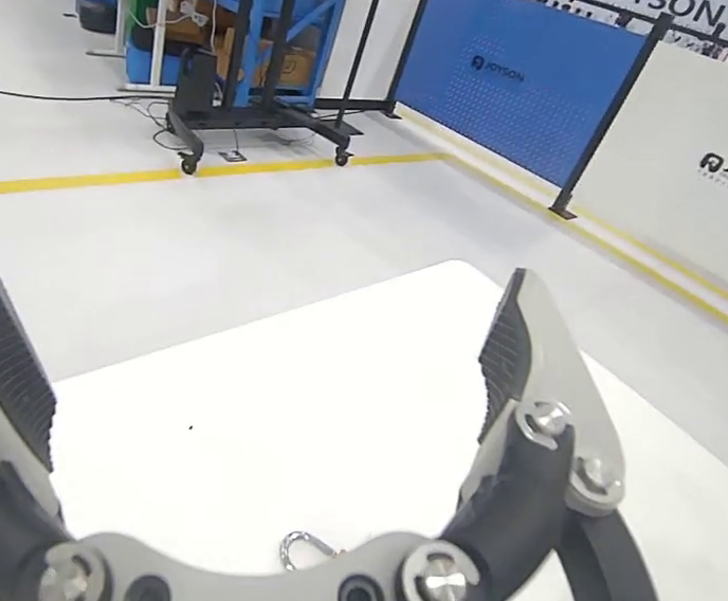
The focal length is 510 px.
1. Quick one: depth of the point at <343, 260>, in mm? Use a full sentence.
The distance from the camera to the point at <343, 260> is 2068 mm.
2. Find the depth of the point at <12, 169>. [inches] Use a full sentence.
The point at <12, 169> has a depth from the camera of 68.9 in.
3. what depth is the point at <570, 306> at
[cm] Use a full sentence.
In camera coordinates, the point at <570, 306> has a depth of 232.4 cm.
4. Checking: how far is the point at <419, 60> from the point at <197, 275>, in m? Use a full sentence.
The 3D distance between the point at <419, 60> and the point at <197, 275> comes to 2.544 m.
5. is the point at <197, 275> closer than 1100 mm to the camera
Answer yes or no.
no
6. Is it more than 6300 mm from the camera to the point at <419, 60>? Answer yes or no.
no
